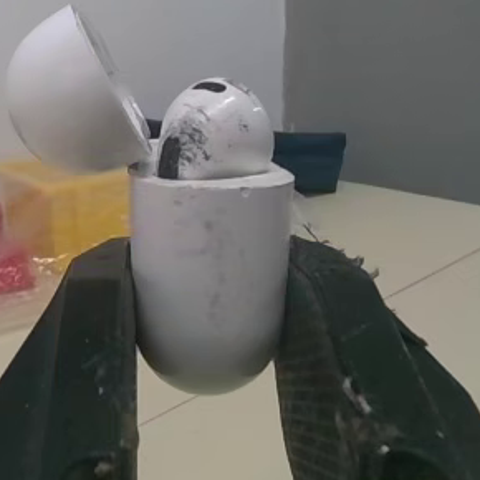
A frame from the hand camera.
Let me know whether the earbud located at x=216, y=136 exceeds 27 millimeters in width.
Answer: no
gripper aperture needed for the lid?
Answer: approx. 14 millimeters
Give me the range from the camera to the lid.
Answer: approx. 80 millimeters
